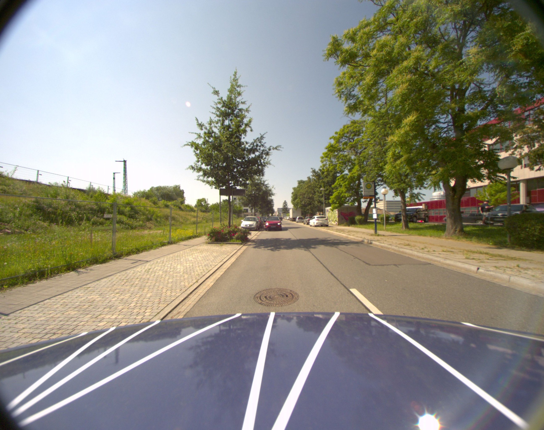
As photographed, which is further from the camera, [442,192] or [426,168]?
[426,168]

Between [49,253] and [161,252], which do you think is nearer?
[49,253]

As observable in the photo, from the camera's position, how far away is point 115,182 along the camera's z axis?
68.2 metres

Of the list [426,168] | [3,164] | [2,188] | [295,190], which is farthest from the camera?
[295,190]

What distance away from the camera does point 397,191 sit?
14.0m

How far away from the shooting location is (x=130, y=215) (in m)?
22.0

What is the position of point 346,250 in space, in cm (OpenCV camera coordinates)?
(332, 151, 863)

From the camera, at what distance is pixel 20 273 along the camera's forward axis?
4443mm

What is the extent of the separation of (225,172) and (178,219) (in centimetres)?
2415

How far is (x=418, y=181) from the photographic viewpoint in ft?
37.3

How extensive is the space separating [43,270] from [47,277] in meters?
0.19

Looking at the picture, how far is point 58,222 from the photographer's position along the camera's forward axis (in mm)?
14199

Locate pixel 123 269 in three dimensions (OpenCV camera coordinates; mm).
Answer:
(-4712, 1633, 6015)

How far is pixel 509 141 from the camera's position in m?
5.91

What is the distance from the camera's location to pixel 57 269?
516cm

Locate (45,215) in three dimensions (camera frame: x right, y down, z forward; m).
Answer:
(-16.59, -0.14, 13.89)

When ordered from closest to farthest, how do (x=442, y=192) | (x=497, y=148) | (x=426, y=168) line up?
(x=497, y=148), (x=442, y=192), (x=426, y=168)

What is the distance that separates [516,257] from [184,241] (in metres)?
14.6

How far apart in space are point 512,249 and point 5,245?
64.8 feet

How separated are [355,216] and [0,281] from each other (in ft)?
85.3

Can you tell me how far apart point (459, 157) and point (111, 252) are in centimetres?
1417

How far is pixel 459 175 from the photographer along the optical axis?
8114 millimetres

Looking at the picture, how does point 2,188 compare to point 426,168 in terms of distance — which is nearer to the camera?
point 426,168
